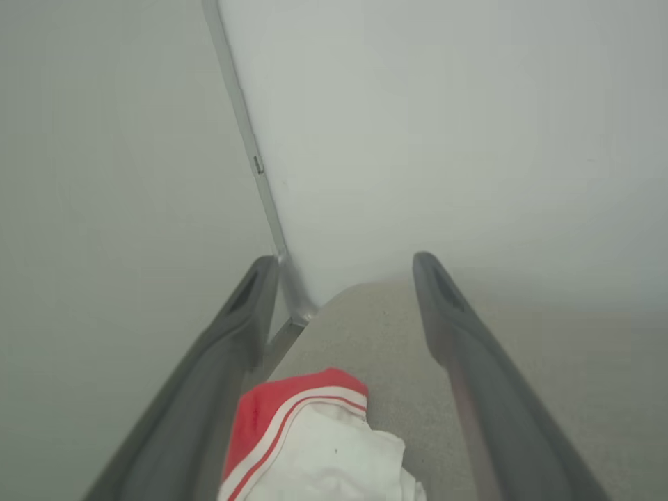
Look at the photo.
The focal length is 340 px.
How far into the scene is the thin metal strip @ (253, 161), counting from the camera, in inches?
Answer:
26.6 inches
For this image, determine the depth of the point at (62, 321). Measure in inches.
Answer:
17.3 inches
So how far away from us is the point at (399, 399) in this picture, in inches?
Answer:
12.7 inches
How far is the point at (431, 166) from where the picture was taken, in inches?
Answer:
21.0 inches
